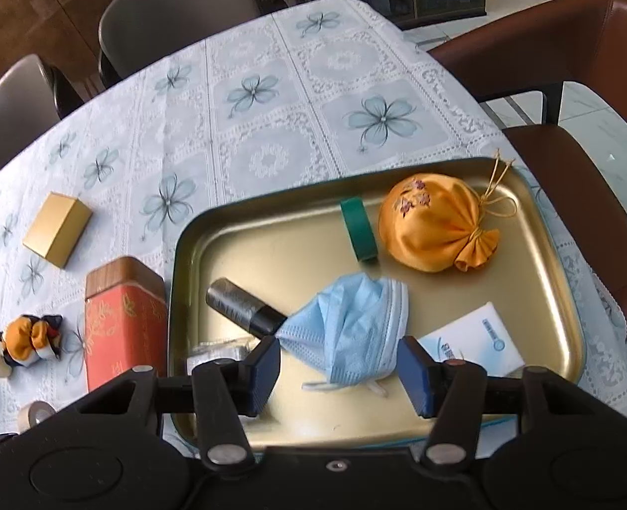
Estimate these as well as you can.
<question>How far off is pixel column 311, row 339 from whoever took this picture?</question>
<answer>26.4 cm</answer>
<question>What's the distance to pixel column 375, row 156 from the camera position?</question>
<answer>35.8 cm</answer>
<question>Let me know the depth of pixel column 445, row 331.</question>
<answer>23.8 cm</answer>
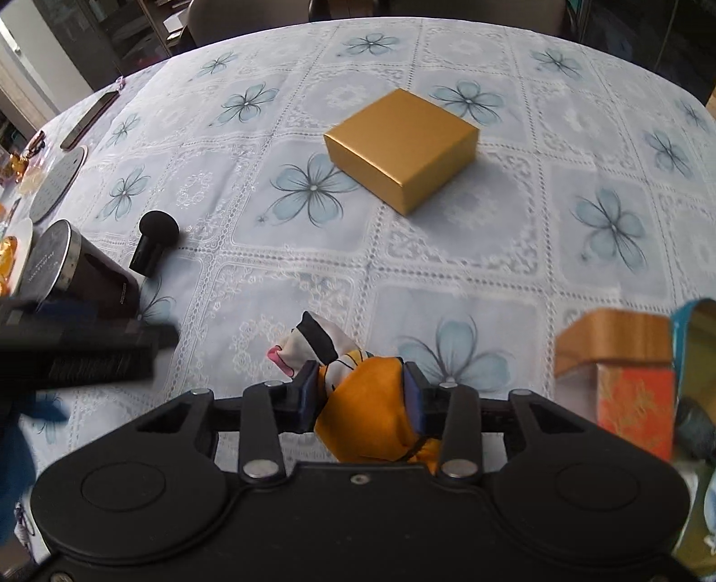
<question>How far off is pixel column 608, row 78 from whoever took this picture?</question>
<answer>29.7 cm</answer>
<question>What's the distance to pixel column 567, row 423 from the camera position?</question>
<answer>6.8 cm</answer>
<question>Let me know the depth of pixel column 204, row 498.</question>
<answer>4.5 cm</answer>
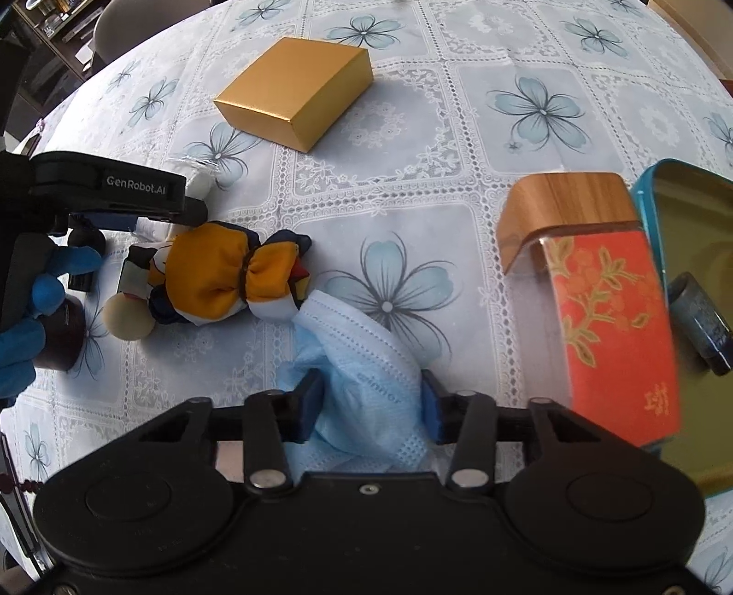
<question>How far off is pixel column 162, row 107 from whoever took this picture?</question>
<answer>28.8 cm</answer>
<question>What's the distance to pixel column 404, row 124 from the camera position?</question>
<answer>22.0 cm</answer>
<question>Let me know the depth of pixel column 441, row 218.</question>
<answer>19.7 cm</answer>
